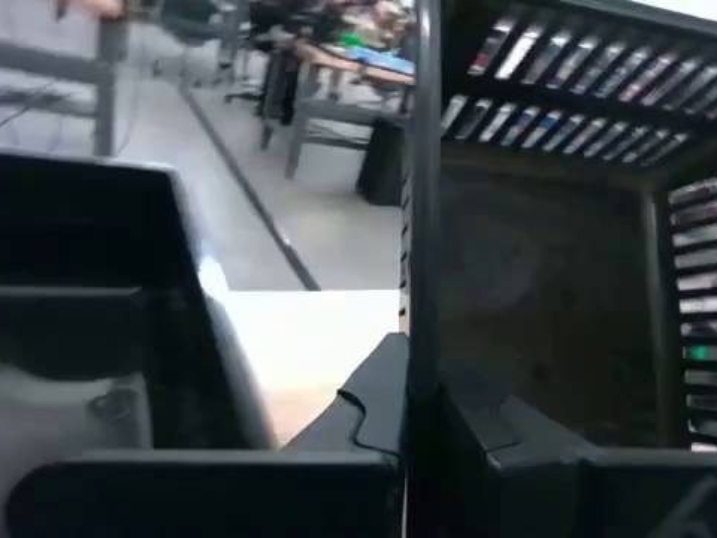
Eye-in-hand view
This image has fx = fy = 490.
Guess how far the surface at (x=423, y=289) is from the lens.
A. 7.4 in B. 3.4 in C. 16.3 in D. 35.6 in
B.

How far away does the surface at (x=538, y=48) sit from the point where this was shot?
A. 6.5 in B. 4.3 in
A.

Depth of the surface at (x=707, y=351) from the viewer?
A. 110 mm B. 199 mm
B.

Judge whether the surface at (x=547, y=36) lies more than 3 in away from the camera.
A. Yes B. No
A.

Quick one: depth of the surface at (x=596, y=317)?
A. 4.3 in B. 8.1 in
B.

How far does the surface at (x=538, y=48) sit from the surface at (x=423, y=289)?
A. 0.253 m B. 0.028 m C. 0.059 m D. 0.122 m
D.

